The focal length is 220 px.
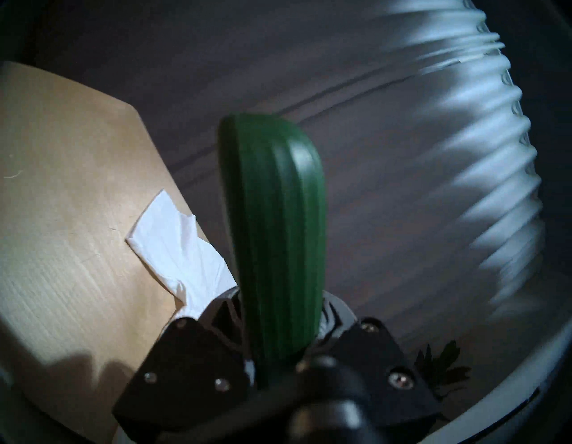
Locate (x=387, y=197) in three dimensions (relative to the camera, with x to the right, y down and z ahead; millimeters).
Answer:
(544, -122, 1101)

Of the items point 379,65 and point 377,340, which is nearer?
point 377,340

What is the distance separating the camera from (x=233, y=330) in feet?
0.272

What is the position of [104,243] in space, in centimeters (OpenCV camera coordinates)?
(-18.7, 2.4, 20.6)

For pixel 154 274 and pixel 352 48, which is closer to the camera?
pixel 154 274

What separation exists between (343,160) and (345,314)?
1035mm

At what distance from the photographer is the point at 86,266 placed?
0.561 feet

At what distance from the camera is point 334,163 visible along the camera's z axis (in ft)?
3.388

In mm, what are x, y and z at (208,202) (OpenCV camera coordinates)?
(-347, -86, 1005)

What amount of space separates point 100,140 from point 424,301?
63.81 inches

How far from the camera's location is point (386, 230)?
1.139 metres

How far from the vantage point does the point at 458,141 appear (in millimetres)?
1083

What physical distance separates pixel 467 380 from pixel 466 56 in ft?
6.768

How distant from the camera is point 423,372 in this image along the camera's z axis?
1127 mm

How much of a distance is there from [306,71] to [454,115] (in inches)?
34.02

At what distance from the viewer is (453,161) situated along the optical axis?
1103mm

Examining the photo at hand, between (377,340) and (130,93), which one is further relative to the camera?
(130,93)

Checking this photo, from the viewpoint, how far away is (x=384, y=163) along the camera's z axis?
1.060 m

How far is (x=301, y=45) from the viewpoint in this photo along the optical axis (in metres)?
0.885

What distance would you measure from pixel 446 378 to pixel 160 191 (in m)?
1.651

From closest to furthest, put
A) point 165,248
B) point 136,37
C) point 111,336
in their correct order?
1. point 111,336
2. point 165,248
3. point 136,37

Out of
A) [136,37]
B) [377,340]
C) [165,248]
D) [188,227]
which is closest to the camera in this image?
[377,340]

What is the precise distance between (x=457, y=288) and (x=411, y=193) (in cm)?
75.5
